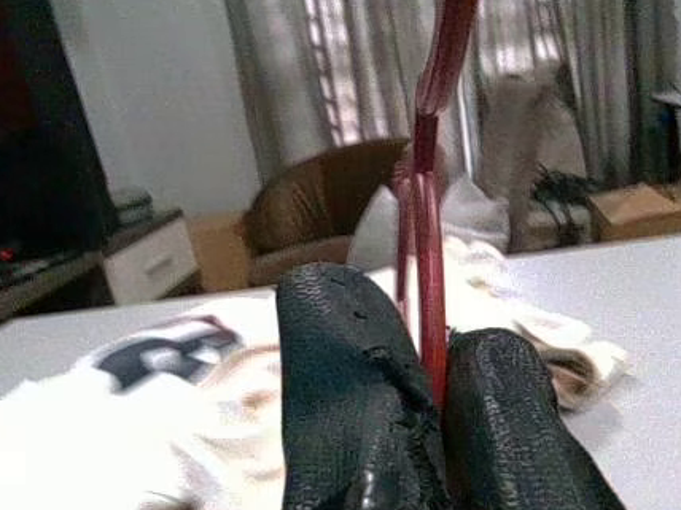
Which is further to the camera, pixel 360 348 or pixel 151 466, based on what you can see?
pixel 151 466

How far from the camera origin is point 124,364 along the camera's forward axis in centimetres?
39.4

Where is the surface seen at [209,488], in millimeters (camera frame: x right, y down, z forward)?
(-57, 101, 278)

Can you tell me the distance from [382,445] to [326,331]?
0.020 m

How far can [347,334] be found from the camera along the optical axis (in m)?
0.080

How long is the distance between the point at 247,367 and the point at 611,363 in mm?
244

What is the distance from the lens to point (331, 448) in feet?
0.217

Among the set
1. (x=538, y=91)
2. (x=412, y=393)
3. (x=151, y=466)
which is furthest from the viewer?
(x=538, y=91)

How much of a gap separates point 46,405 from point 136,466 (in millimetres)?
98

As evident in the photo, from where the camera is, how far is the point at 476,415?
0.240ft

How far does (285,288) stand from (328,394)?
0.078ft

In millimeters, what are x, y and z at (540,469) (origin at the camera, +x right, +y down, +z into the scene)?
(20, 22, 63)

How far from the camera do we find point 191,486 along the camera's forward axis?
28.6cm

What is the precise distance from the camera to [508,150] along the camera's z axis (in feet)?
4.325

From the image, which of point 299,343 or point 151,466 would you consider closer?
point 299,343

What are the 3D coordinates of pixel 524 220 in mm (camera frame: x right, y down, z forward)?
(377, -71, 1318)

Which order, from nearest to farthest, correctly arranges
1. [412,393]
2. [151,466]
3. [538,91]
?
[412,393] < [151,466] < [538,91]

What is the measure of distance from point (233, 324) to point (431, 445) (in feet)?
1.273

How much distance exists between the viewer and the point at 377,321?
83mm

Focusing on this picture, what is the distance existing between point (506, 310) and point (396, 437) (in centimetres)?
44.3

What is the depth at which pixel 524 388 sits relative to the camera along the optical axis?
0.252ft

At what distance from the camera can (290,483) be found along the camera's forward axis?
2.65 inches

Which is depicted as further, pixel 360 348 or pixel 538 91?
pixel 538 91
